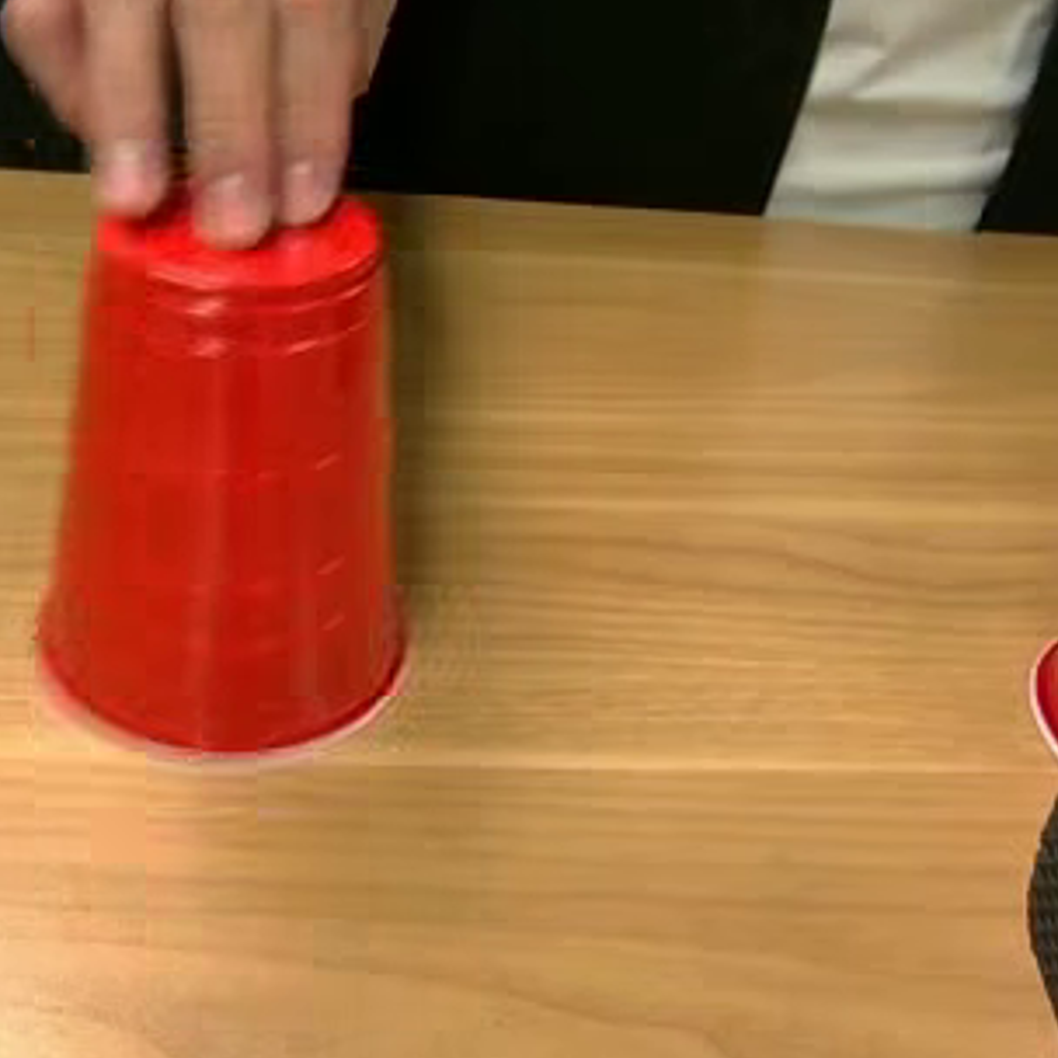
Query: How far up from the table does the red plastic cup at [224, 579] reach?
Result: It's 4.5 inches tall.
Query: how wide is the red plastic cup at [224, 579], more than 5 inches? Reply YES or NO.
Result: NO
